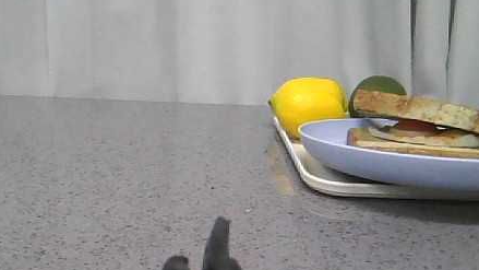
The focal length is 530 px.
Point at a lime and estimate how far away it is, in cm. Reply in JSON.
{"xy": [378, 82], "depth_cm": 63.4}
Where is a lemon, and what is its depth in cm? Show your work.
Position in the image: (307, 104)
Edges: (277, 118), (341, 86)
Size in the image = sqrt((341 - 277)^2 + (118 - 86)^2) = 72 px
Real size ≈ 8.5 cm
Depth = focal length * real size / size in the image = 530 * 8.5 / 72 = 62.6 cm
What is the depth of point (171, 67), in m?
0.762
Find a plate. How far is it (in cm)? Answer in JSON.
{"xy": [424, 160], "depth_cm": 39.4}
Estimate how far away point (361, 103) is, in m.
0.474
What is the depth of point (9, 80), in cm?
76.2
